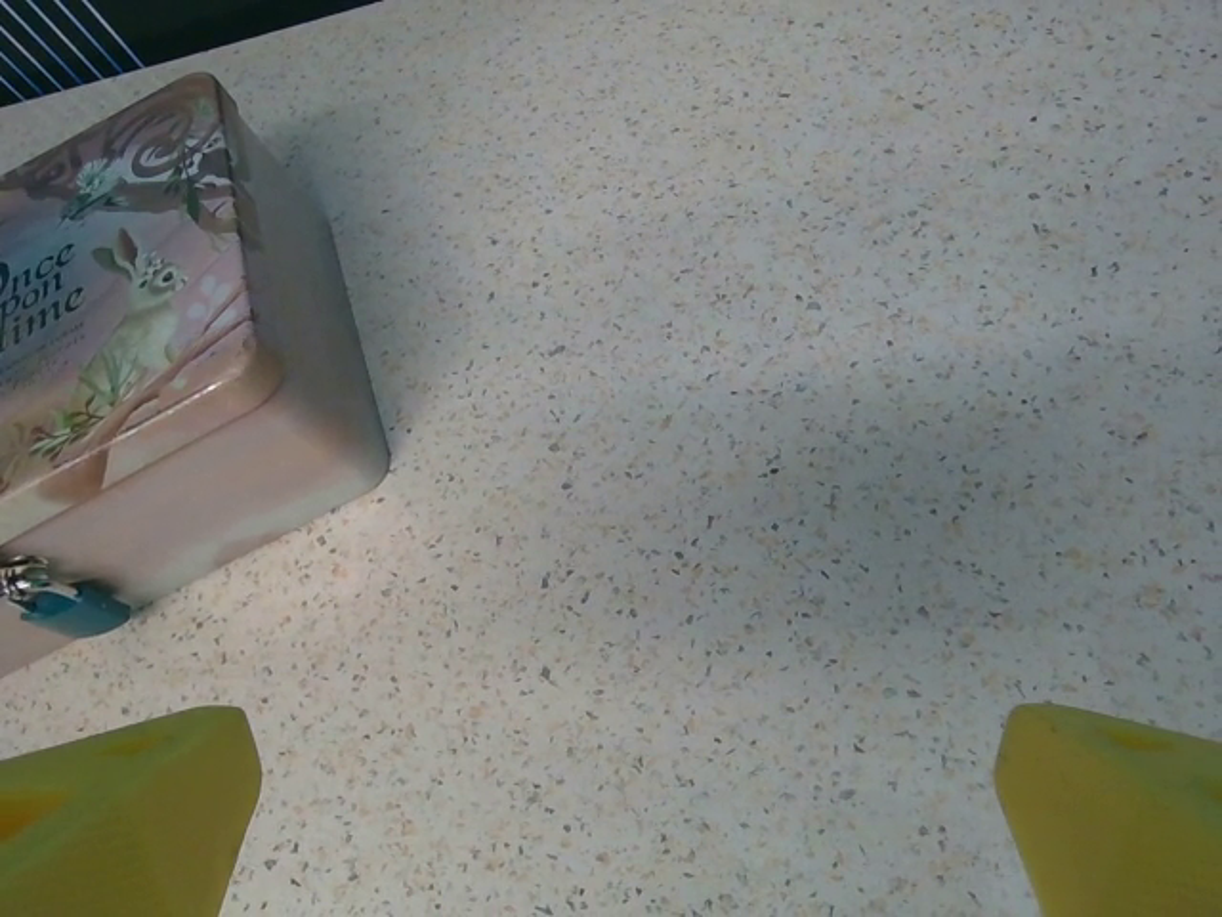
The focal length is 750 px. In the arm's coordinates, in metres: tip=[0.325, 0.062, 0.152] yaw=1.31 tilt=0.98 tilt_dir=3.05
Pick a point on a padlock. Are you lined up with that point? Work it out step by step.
Padlock: at (62, 604)
Going straight down, the gripper lands at: (751, 813)
Offset right in the picture ≈ -0.235 m
Offset up in the picture ≈ 0.071 m
Picture right, in the arm's axes = (cos(yaw), sin(yaw)) = (cos(1.31), sin(1.31)) = (0.258, 0.966)
Picture up, in the arm's axes = (-sin(yaw), cos(yaw)) = (-0.966, 0.258)
Move = offset right * picture right + offset up * picture up = -0.235 * (0.258, 0.966) + 0.071 * (-0.966, 0.258) = (-0.129, -0.209) m
Goal = tip + move = (0.325, 0.062) + (-0.129, -0.209) = (0.196, -0.147) m
Length of the move = sqrt((-0.129)^2 + (-0.209)^2) = 0.246 m
Lined up (within 0.02 m)? 0.246 >= 0.02, so no
